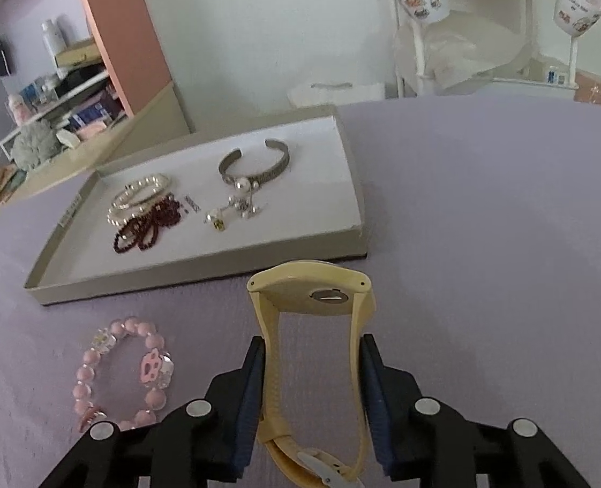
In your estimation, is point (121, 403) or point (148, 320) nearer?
point (121, 403)

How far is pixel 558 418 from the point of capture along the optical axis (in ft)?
0.344

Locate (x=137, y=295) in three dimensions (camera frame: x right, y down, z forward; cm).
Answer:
(-11.8, 3.5, 21.6)

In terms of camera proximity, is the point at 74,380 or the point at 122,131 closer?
the point at 74,380

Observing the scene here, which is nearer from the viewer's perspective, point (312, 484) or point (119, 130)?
point (312, 484)

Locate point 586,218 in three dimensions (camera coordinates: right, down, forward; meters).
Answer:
(0.217, -0.023, 0.181)

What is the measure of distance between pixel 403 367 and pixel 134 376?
15.4cm

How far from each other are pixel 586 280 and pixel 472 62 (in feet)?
1.392

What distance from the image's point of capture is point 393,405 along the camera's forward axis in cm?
7.5

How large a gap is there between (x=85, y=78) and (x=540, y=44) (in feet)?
3.684

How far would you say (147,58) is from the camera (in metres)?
0.638

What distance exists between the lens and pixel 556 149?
0.243 meters

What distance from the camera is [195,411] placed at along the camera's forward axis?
7.3 cm

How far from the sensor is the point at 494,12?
579mm

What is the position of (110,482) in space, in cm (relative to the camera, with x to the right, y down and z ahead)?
(-4.2, 5.0, 4.8)

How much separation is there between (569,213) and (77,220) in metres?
0.458

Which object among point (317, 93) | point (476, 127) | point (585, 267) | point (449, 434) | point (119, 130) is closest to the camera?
point (449, 434)

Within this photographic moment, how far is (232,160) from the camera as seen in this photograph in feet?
1.022

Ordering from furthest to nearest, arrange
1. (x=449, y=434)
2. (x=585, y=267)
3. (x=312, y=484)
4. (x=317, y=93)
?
(x=317, y=93) > (x=585, y=267) > (x=312, y=484) > (x=449, y=434)

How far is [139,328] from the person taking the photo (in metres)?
0.185

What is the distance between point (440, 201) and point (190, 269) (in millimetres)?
177

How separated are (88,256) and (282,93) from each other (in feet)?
2.302

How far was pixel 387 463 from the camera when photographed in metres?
0.061
